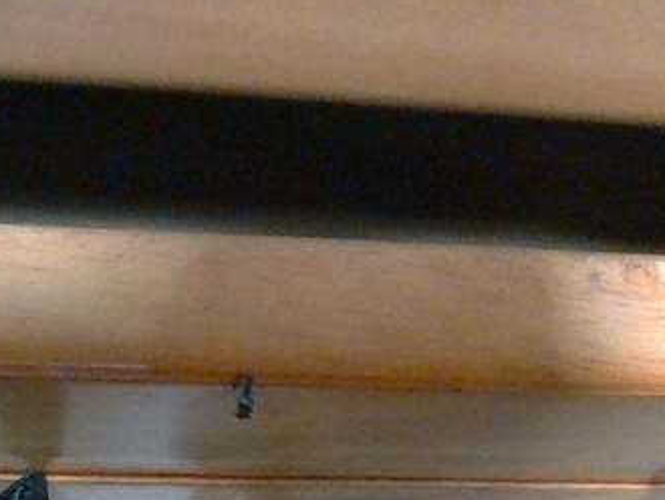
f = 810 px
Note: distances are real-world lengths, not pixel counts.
Prompt: how far between the spot at [432, 388] and the spot at [281, 349]
Response: Close to 0.014 metres.

Prompt: Which one is deeper in the image, the spot at [77, 468] or the spot at [432, 388]?
Response: It would be the spot at [77, 468].

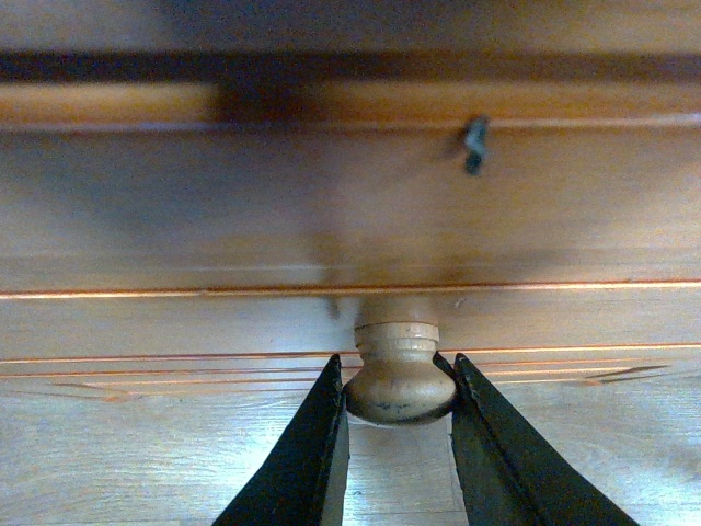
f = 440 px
Prompt: how far between the spot at [609, 403] and the spot at [49, 237]
Response: Close to 0.464 metres.

Prompt: Which one is deeper in the image, the spot at [609, 403] or the spot at [607, 339]?
Response: It would be the spot at [609, 403].

